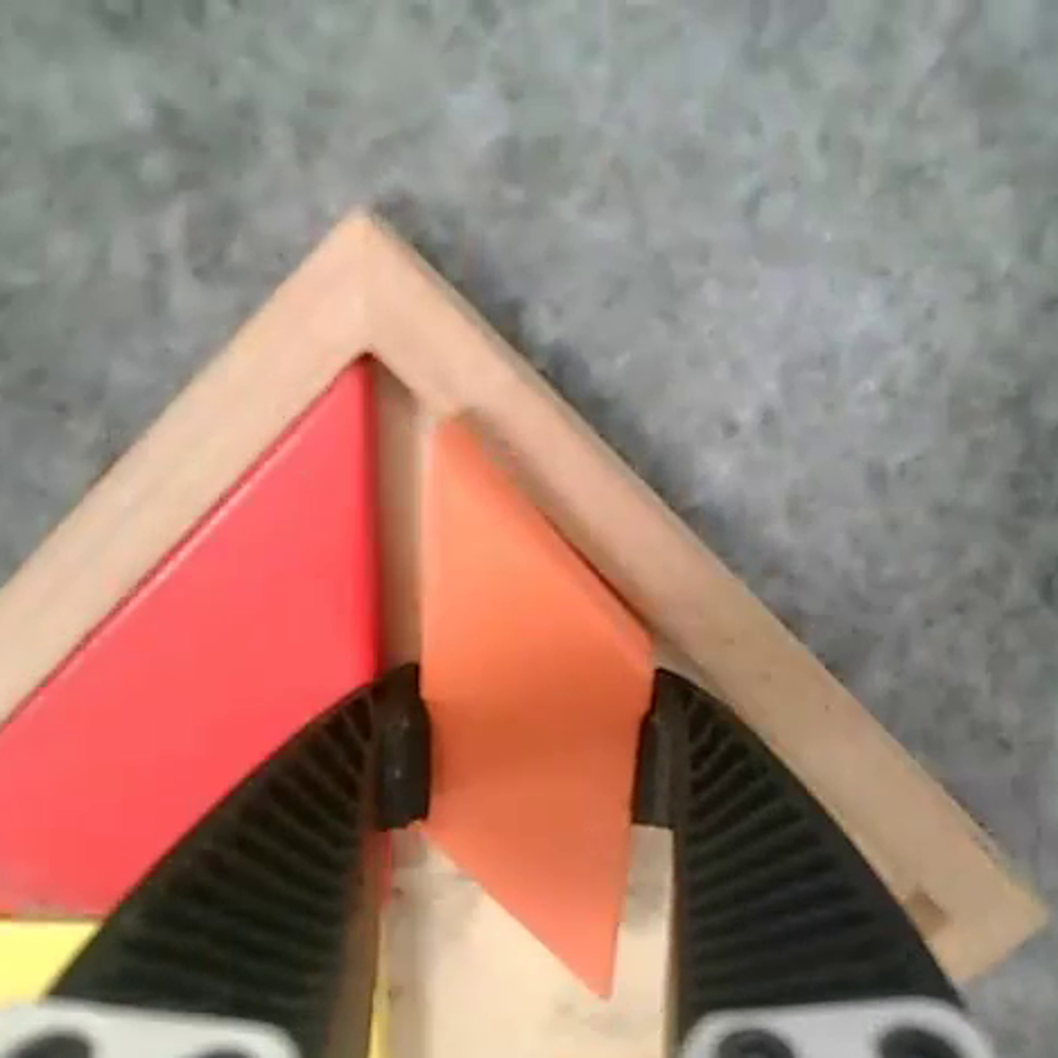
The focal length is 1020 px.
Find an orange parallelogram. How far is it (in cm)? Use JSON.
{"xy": [509, 611], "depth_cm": 11.3}
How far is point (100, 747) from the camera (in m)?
0.123
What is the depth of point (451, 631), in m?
0.114
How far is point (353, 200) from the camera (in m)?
0.112
